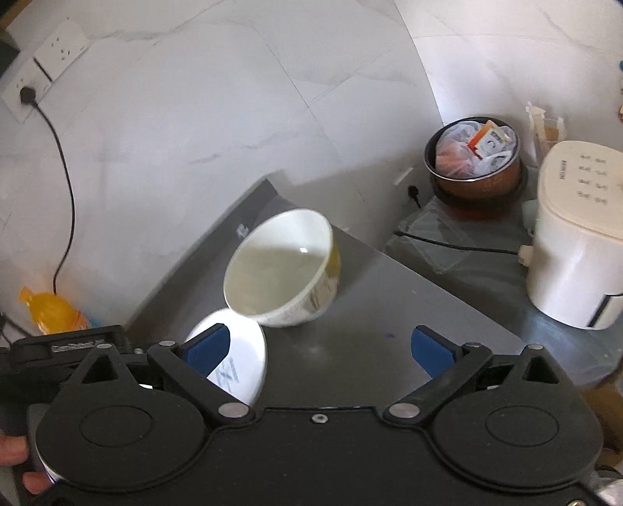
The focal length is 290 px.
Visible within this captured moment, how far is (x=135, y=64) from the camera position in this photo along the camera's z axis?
0.31 m

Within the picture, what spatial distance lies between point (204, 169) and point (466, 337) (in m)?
0.47

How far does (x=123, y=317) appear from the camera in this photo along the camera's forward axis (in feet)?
1.54

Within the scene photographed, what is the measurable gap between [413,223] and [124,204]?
0.60 metres

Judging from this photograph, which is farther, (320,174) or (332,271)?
(320,174)

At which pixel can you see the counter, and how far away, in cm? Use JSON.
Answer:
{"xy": [389, 311], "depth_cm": 29.1}

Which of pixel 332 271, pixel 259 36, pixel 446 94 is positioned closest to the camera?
pixel 332 271

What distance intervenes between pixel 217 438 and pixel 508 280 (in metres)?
0.56

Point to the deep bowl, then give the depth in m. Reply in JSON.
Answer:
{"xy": [284, 269], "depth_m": 0.383}

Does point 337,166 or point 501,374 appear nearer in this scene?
point 501,374

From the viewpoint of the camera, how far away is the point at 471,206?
54.5 centimetres

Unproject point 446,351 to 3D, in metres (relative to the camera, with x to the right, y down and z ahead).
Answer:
(0.045, 0.035, 0.095)

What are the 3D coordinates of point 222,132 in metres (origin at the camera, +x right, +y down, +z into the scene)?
(-0.175, -0.217, 0.451)

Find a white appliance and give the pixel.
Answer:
(576, 238)

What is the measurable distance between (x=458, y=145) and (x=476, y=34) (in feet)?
0.93

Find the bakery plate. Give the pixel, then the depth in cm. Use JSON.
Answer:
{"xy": [238, 358], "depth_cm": 34.0}

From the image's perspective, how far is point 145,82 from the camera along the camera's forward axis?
33.5 centimetres

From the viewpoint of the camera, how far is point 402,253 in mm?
630

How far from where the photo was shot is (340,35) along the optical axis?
477 mm

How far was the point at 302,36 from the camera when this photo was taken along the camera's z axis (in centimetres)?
44.0

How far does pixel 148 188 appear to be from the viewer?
0.42 metres
